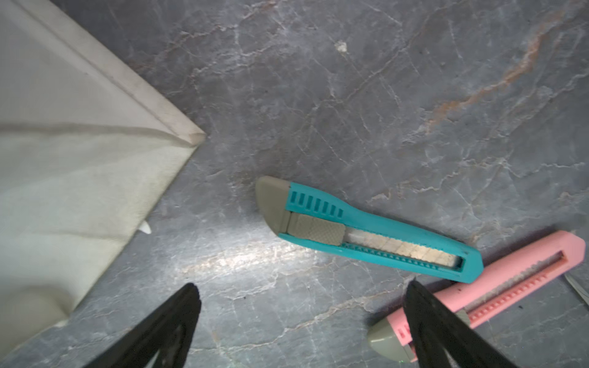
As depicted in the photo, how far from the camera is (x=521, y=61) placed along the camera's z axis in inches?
5.15

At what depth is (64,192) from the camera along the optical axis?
0.342ft

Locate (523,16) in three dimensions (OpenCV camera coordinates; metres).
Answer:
(0.139, -0.094, 0.127)

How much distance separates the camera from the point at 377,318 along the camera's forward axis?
0.155 meters

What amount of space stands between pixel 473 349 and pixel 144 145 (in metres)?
0.159

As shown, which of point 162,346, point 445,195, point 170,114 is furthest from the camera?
point 445,195

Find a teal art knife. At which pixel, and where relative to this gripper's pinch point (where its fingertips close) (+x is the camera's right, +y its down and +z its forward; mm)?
(369, 236), offset (48, -15, 45)

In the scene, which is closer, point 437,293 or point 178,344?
point 178,344

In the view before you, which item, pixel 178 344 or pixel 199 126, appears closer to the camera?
pixel 178 344

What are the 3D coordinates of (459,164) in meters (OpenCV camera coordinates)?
(0.108, -0.009, 0.139)

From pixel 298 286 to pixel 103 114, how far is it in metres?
0.154

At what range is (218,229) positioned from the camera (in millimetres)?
138

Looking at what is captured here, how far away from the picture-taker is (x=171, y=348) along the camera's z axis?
0.275 feet

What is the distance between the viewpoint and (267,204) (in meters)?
0.124

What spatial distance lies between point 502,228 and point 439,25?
0.448 ft

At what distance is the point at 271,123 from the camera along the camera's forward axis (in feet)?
0.426

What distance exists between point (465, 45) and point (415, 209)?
10.1cm

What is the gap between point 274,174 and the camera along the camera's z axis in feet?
0.443
